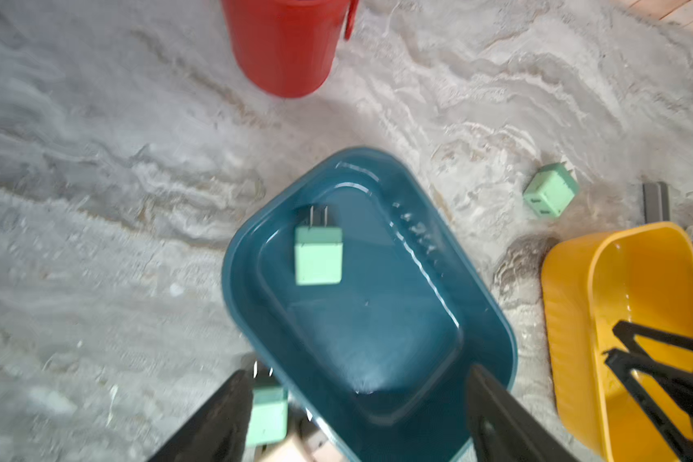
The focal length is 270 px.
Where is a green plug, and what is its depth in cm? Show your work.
Location: (317, 255)
Edges: (294, 245), (342, 245)
Size in pixels = 342 − 294 = 48 px
Real size ≈ 4.0 cm
Depth = focal length × real size ÷ size in pixels = 270 × 4.0 ÷ 48 = 22.5 cm
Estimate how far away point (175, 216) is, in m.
0.232
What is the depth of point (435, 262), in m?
0.271
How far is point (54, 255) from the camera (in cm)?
21.0
